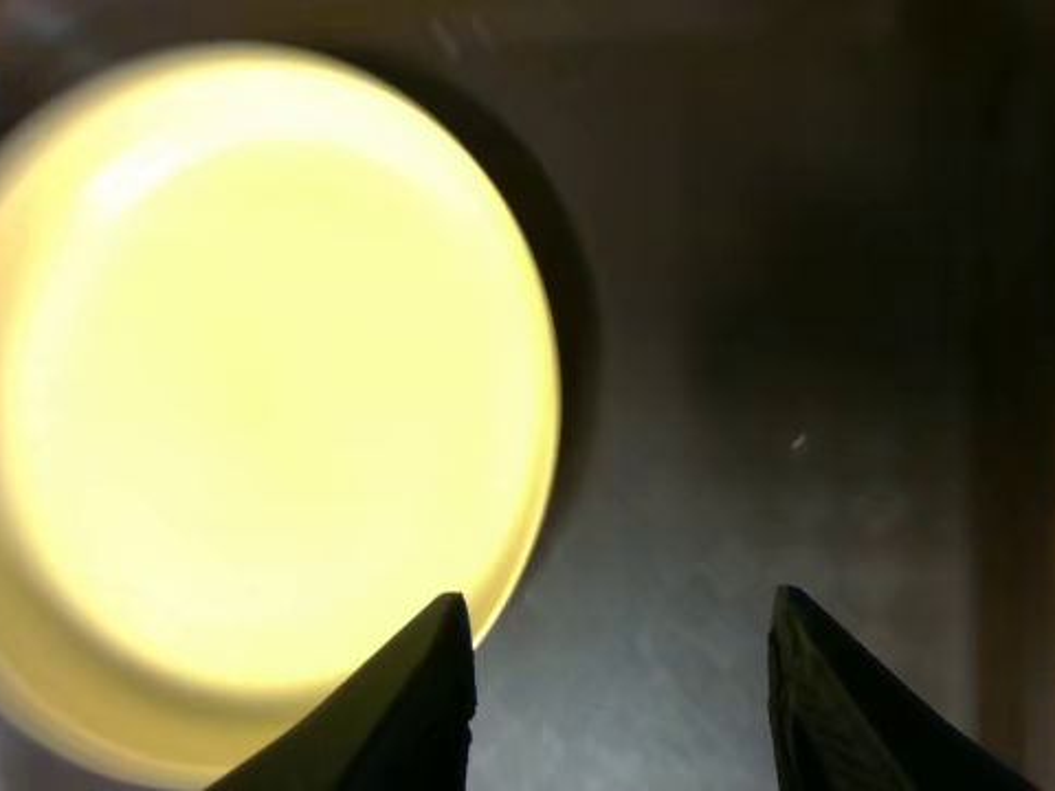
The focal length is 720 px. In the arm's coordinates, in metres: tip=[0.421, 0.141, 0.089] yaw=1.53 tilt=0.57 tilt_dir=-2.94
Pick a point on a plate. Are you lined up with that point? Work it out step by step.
Plate: at (242, 396)
Spot straight below the gripper: (663, 570)
Gap right in the picture: about -0.122 m
Gap up in the picture: about 0.047 m
Picture right, in the arm's axes = (cos(yaw), sin(yaw)) = (cos(1.53), sin(1.53)) = (0.041, 0.999)
Picture up, in the arm's axes = (-sin(yaw), cos(yaw)) = (-0.999, 0.041)
Move = gap right * picture right + gap up * picture up = -0.122 * (0.041, 0.999) + 0.047 * (-0.999, 0.041) = (-0.052, -0.120) m
Target = tip + move = (0.421, 0.141) + (-0.052, -0.120) = (0.369, 0.021) m
Length of the move = sqrt((-0.052)^2 + (-0.120)^2) = 0.131 m
Lined up (within 0.02 m)? 0.131 >= 0.02, so no
